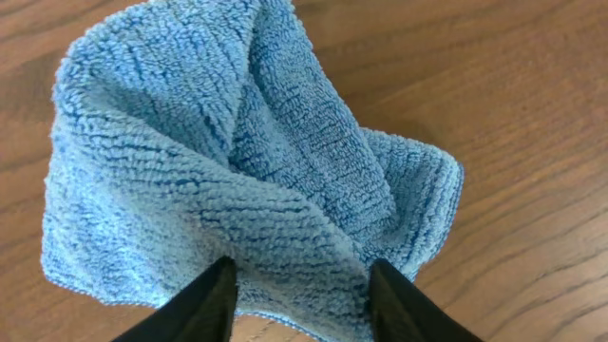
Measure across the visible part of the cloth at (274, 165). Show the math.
Physical span ≈ 14.5 cm
Opposite edges: (53, 128), (458, 196)
Apparent span = √((458 − 53)² + (196 − 128)²) = 411 px
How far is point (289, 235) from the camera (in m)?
0.088
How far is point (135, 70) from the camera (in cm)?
9.9
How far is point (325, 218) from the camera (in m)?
0.092
